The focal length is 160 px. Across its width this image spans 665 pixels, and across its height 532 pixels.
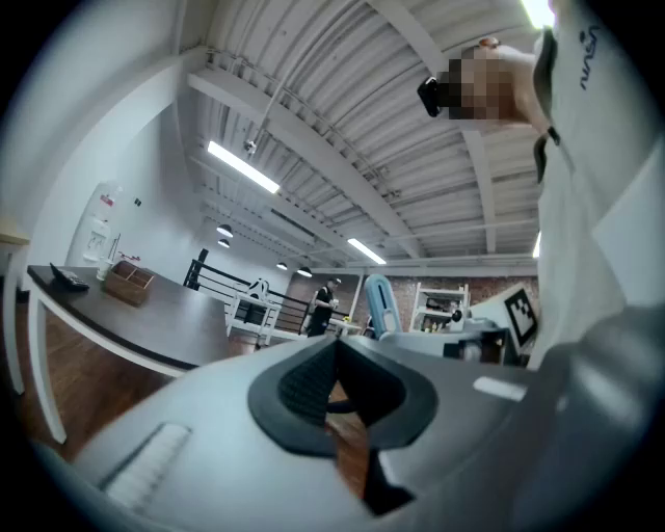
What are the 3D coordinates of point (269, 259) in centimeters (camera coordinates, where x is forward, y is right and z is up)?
(548.1, -231.5, 11.9)

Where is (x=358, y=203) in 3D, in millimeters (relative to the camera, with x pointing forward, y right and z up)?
(2252, 389, 894)

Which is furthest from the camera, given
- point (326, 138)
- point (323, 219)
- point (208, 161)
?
point (323, 219)

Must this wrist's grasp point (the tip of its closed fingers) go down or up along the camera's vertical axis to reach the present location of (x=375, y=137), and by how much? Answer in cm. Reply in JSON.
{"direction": "up", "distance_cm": 153.3}

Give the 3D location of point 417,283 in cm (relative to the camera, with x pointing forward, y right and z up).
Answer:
(372.1, 215.8, -53.2)

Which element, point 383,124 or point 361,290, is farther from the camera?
point 361,290

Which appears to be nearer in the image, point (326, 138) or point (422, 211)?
point (326, 138)

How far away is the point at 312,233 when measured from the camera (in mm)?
4356

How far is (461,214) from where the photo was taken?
6.966 feet

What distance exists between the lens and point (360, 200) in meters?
2.222

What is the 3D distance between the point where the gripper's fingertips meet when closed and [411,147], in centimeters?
216.6

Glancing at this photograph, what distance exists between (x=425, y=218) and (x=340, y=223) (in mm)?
1909

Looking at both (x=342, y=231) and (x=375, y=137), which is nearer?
(x=375, y=137)

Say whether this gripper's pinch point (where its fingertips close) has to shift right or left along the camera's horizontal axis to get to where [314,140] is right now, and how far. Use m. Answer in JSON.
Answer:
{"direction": "left", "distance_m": 0.237}

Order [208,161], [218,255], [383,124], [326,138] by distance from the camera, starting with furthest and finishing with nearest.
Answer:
1. [218,255]
2. [208,161]
3. [326,138]
4. [383,124]

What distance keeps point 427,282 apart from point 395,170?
9.246 ft

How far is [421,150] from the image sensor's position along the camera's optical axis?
1.468 metres

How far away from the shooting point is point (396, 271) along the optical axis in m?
4.271

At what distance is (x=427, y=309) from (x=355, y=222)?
2.363 meters

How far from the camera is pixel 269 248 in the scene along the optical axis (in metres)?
5.527

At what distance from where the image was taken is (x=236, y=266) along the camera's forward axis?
492.5cm

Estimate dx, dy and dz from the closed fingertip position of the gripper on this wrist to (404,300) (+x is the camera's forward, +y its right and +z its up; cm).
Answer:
(364.7, 183.1, -93.4)

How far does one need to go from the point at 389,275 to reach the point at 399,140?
11.677ft

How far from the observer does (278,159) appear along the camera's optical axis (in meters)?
2.237

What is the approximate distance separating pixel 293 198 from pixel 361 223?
5.262ft

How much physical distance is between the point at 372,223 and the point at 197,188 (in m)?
4.924

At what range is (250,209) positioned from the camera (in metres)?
4.323
